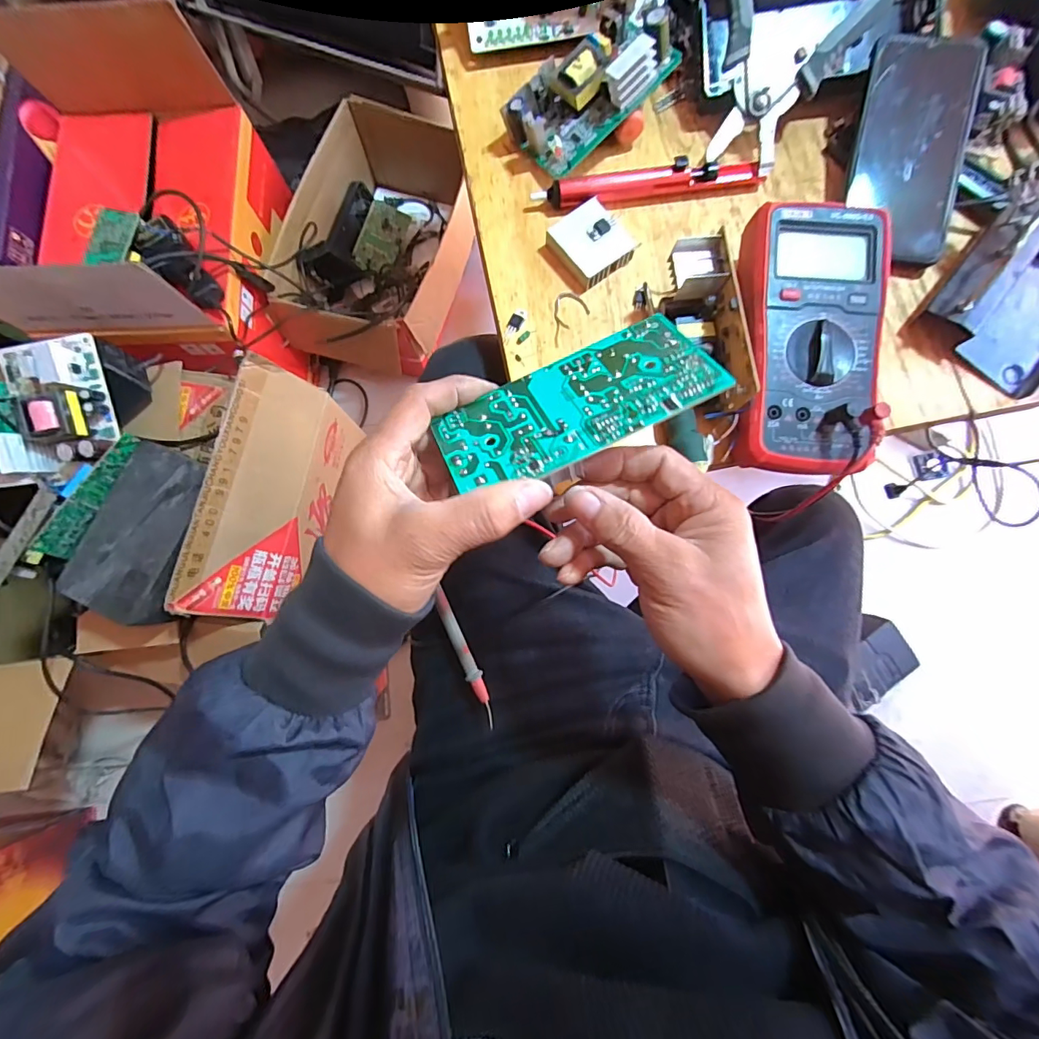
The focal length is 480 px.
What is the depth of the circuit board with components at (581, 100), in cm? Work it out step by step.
Edge pixels: (519, 148), (669, 9)
Actual size across the line of sight: about 15.9 cm
Size in the image = sqrt((669 - 519)^2 + (148 - 9)^2) = 205 px
Distance from the camera = focal length * actual size / size in the image = 480 * 15.9 / 205 = 37.2 cm
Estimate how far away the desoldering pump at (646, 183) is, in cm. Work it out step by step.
Edge pixels: (529, 197), (759, 167)
Actual size across the line of sight: about 18.4 cm
Size in the image = sqrt((759 - 529)^2 + (197 - 167)^2) = 232 px
Distance from the camera = focal length * actual size / size in the image = 480 * 18.4 / 232 = 38.1 cm
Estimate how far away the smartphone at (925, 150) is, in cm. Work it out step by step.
Edge pixels: (949, 39), (898, 264)
Actual size across the line of sight: about 17.2 cm
Size in the image = sqrt((949 - 898)^2 + (264 - 39)^2) = 231 px
Distance from the camera = focal length * actual size / size in the image = 480 * 17.2 / 231 = 35.7 cm
